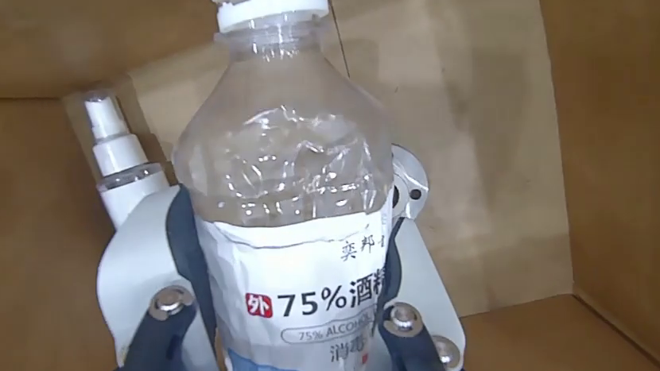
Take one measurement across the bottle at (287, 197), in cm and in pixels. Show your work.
True size ≈ 5.4 cm
Edge pixels: (196, 219), (392, 172)
Size in the image = √((392 - 196)² + (219 - 172)²) = 202 px
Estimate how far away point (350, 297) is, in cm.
10.4
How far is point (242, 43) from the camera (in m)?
0.097
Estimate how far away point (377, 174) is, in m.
0.099
